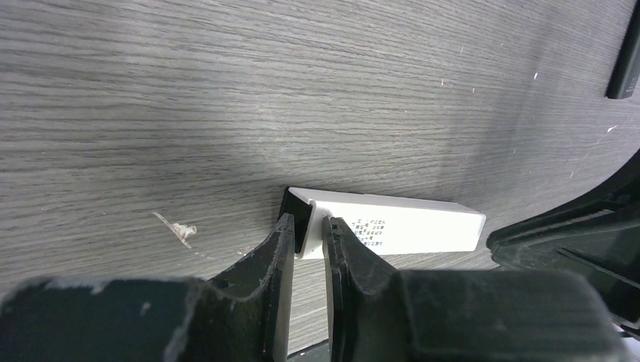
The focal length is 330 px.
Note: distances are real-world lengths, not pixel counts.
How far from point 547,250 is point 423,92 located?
128 millimetres

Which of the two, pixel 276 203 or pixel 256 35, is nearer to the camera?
pixel 256 35

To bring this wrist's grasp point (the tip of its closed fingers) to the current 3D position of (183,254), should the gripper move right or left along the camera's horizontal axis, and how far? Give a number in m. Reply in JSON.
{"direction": "left", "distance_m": 0.057}

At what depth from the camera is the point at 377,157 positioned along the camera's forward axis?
189 millimetres

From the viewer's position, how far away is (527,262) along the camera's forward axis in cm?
21.2

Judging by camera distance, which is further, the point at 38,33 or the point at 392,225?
the point at 392,225

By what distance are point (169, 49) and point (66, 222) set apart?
0.071m

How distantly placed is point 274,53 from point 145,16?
0.157 feet

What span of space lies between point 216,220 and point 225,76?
0.062 metres

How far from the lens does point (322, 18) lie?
141 mm

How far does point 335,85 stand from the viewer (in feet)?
0.513

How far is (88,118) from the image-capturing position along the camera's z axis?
10.7 centimetres

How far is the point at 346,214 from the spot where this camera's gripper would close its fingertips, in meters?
0.017

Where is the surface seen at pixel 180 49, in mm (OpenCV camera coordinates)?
(-50, -47, 115)

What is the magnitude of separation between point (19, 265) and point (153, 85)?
77 mm

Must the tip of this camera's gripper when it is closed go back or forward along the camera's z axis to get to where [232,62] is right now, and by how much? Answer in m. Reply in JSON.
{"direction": "back", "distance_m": 0.023}

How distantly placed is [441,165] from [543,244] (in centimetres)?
7.9

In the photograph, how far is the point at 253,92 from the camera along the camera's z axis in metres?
0.135

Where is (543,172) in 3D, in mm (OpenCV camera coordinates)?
(226, -9, 327)

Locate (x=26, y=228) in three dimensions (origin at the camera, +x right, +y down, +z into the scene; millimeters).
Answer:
(-99, 16, 108)

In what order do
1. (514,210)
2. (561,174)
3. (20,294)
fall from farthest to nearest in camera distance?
(561,174)
(514,210)
(20,294)

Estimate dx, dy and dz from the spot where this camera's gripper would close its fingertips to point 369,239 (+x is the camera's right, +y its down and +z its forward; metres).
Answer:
(0.029, 0.012, 0.021)

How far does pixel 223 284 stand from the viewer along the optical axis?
0.072 metres

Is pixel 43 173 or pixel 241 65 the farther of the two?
pixel 241 65

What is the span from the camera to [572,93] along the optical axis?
0.303 metres

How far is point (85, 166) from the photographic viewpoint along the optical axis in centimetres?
11.1

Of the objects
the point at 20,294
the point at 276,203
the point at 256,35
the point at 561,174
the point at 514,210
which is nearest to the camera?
the point at 20,294
